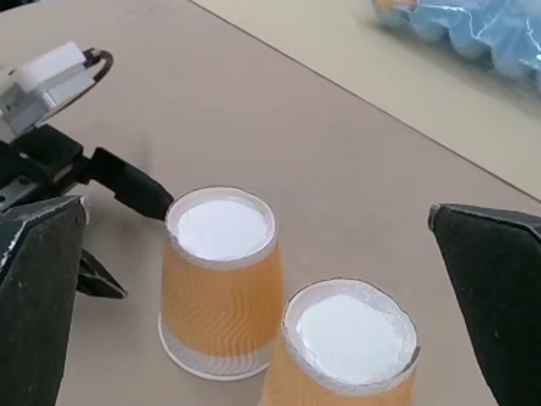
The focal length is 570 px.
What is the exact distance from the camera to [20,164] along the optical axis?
312mm

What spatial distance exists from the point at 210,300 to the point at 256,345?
0.044m

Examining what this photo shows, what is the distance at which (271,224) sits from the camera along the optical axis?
268 millimetres

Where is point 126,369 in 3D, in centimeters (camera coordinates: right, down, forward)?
(-7.5, 8.6, 29.3)

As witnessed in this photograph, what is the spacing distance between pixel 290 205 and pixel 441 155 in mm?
131

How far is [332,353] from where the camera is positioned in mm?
215

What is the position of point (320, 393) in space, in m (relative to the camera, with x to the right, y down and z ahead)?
(0.018, 0.070, 0.213)

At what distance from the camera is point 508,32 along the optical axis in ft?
1.663

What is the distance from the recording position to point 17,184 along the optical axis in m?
0.311

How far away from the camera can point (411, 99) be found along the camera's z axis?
499 mm

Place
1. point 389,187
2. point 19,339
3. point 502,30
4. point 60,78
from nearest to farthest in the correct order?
point 19,339
point 60,78
point 389,187
point 502,30

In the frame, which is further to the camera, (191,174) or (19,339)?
(191,174)

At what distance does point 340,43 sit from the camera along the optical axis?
0.573 metres

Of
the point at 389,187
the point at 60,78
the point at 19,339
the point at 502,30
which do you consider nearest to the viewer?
the point at 19,339

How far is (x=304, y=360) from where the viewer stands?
21.3 cm

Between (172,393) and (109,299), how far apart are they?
71 millimetres

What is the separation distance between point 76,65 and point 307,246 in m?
0.177

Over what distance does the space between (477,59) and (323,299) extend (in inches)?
15.75

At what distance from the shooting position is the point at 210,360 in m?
0.294

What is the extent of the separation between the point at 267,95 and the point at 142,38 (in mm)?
169

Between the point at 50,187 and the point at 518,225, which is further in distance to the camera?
the point at 50,187

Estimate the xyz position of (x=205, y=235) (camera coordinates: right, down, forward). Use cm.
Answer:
(-3.0, 1.5, 26.0)

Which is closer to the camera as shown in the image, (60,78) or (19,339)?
(19,339)
